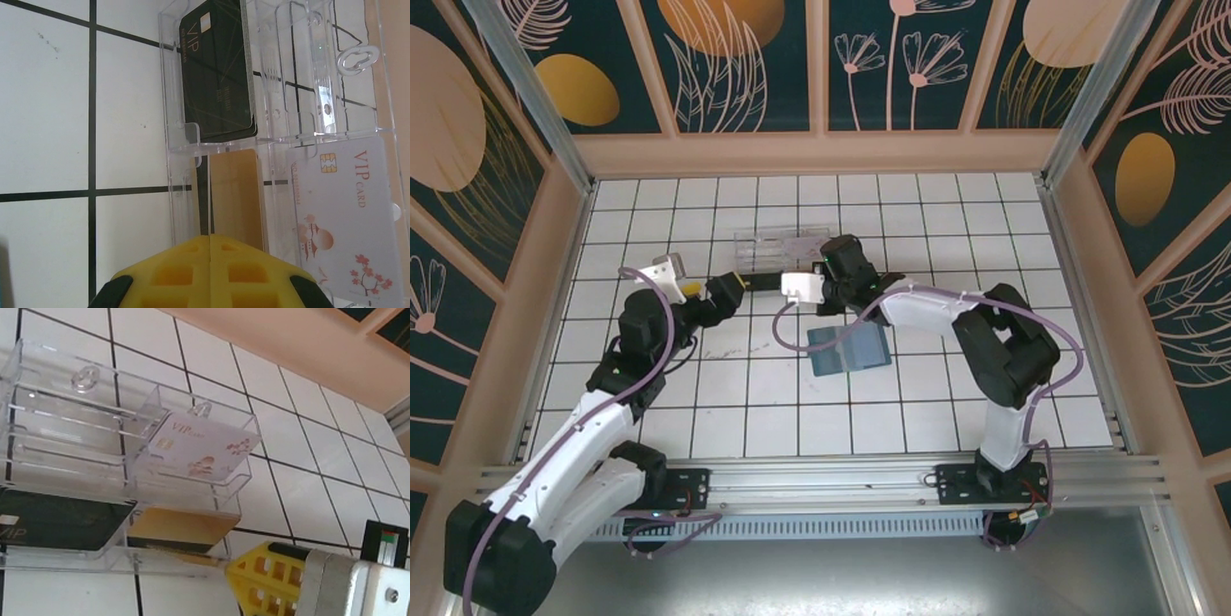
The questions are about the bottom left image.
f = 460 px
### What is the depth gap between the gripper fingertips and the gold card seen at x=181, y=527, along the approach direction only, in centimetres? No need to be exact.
approximately 20 centimeters

